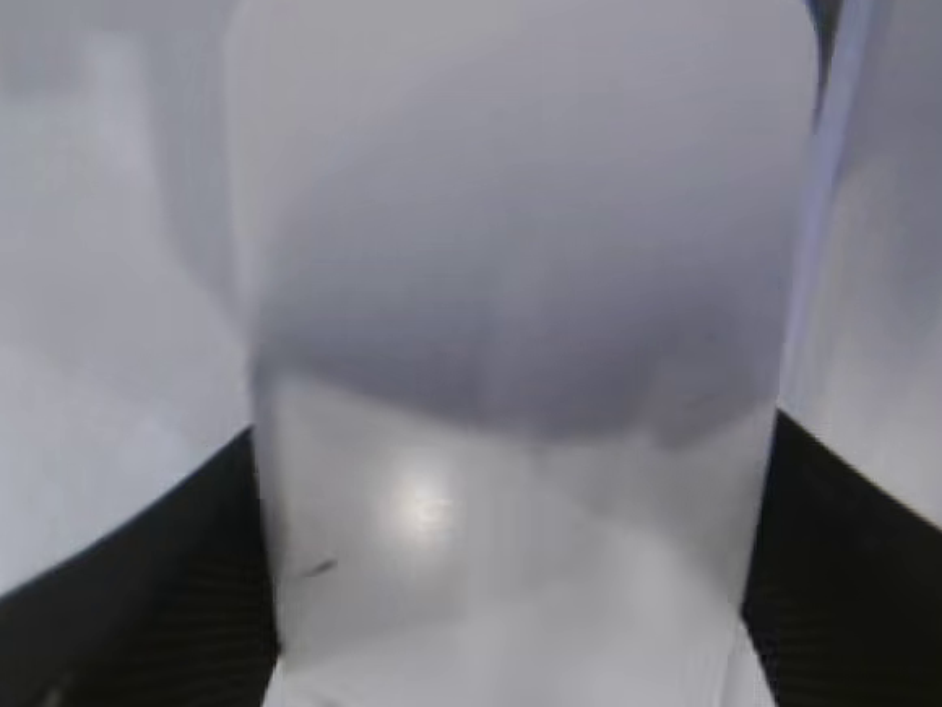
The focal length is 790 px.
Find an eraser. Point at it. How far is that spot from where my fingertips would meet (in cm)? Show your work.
Where the fingertips would meet: at (515, 454), depth ≈ 12.1 cm
Eraser: at (520, 254), depth ≈ 8.9 cm
Ahead = object depth − fingertip depth = 8.9 − 12.1 = -3.2 cm
Right of the fingertips ≈ 0.1 cm
Down from the fingertips ≈ -2.9 cm
Straight-line distance = √(ahead² + right² + down²) = √((-3.2)² + 0.1² + (-2.9)²) = 4.3 cm
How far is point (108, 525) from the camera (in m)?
0.130
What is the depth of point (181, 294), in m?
0.114
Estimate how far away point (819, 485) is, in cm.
9.2
